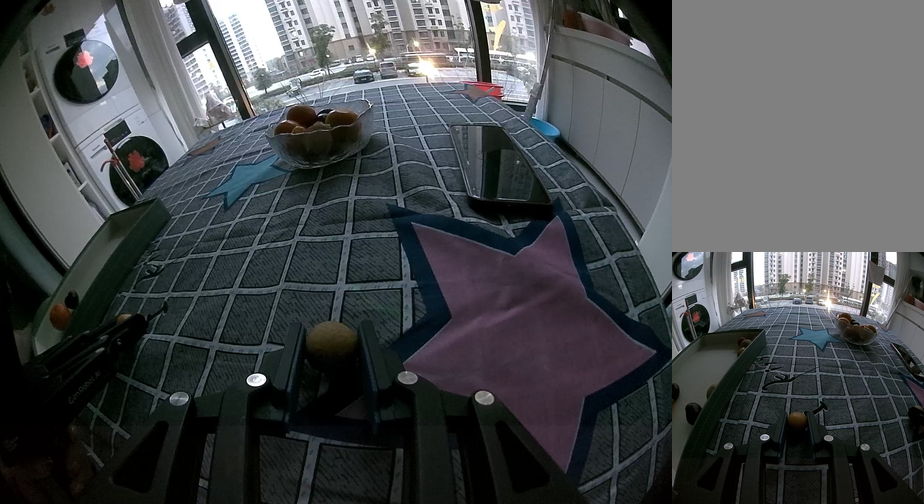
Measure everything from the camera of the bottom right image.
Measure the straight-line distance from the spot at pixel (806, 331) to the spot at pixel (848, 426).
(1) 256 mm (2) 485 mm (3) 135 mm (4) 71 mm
(1) 256 mm
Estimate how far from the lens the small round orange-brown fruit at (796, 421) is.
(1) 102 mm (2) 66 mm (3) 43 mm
(1) 102 mm
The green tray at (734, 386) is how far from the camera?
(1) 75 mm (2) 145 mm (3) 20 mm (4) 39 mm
(2) 145 mm
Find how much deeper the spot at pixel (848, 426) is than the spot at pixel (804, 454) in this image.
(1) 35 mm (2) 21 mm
(2) 21 mm
